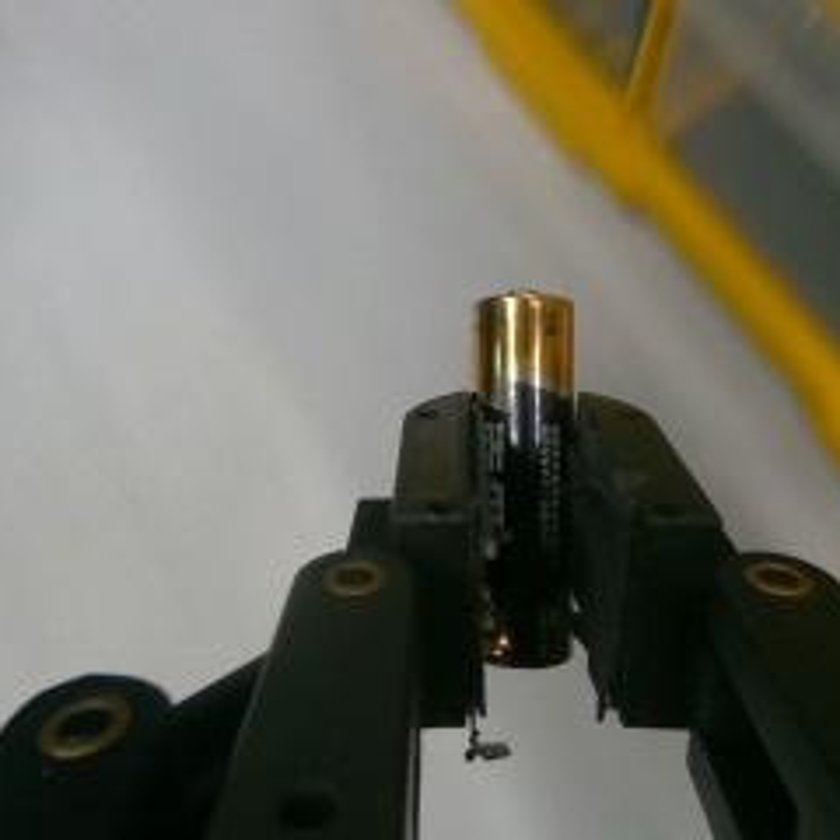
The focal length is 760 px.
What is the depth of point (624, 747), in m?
0.210
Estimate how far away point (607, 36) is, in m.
0.223
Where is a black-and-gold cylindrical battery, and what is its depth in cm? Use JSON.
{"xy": [523, 320], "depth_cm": 9.5}
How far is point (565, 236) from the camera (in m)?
0.253
